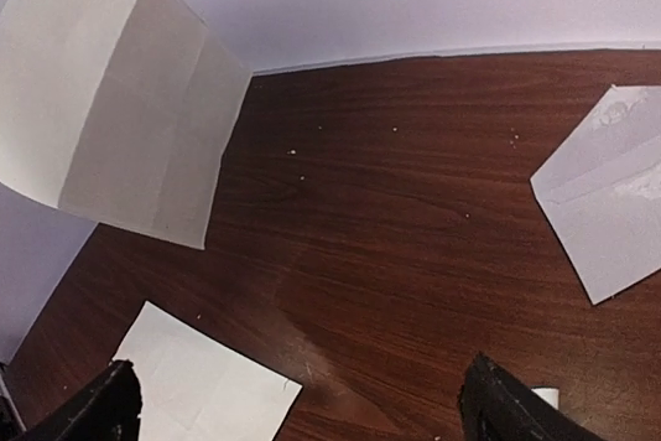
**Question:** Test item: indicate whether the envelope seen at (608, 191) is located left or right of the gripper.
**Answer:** right

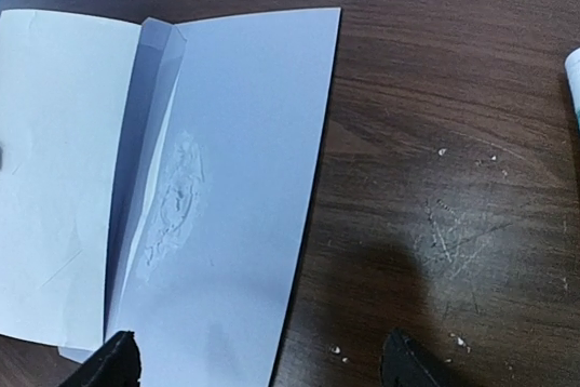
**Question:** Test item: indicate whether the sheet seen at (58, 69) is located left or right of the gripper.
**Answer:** left

